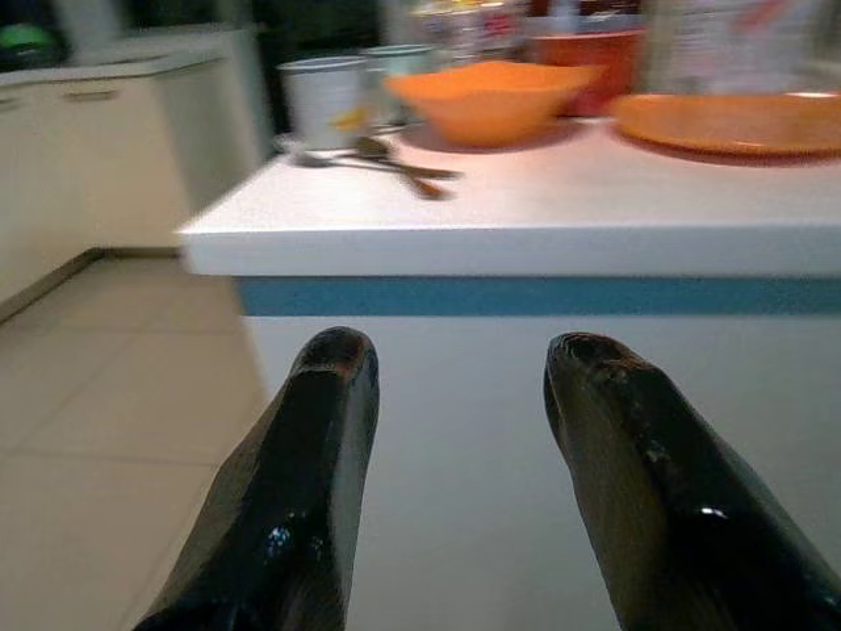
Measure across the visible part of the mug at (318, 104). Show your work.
Actual size ~ 7.2 cm
Edge pixels: (289, 106), (364, 101)
Size in the image = sqrt((364 - 289)**2 + (106 - 101)**2) = 75 px
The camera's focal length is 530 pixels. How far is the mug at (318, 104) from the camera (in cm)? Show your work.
Depth = focal length * actual size / size in the image = 530 * 7.2 / 75 = 50.9 cm
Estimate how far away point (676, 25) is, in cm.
53.2
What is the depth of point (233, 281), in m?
0.378
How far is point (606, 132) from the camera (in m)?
0.501
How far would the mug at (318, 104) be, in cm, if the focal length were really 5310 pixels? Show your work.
Depth = focal length * actual size / size in the image = 5310 * 7.2 / 75 = 509.8 cm
